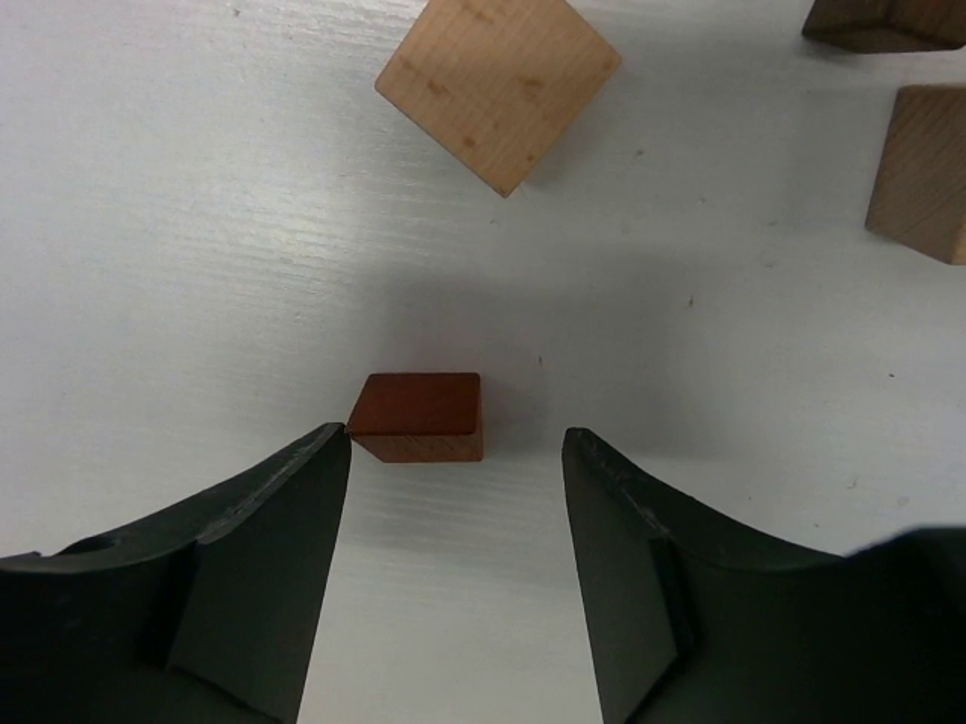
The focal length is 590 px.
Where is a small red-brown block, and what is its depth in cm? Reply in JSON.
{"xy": [418, 417], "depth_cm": 13.7}
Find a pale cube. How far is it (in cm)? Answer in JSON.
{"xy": [497, 86], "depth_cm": 9.6}
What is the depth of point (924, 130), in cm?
11.4
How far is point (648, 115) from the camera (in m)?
0.124
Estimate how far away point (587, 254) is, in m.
0.139
